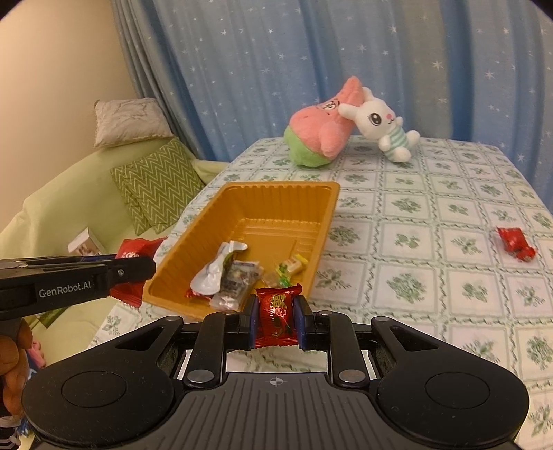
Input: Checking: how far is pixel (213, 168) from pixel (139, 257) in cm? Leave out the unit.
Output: 115.4
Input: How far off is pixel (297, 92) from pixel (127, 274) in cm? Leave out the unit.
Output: 93.2
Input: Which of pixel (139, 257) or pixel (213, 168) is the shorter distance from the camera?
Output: pixel (139, 257)
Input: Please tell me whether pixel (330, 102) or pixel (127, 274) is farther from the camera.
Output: pixel (330, 102)
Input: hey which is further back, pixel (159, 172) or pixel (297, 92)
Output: pixel (159, 172)
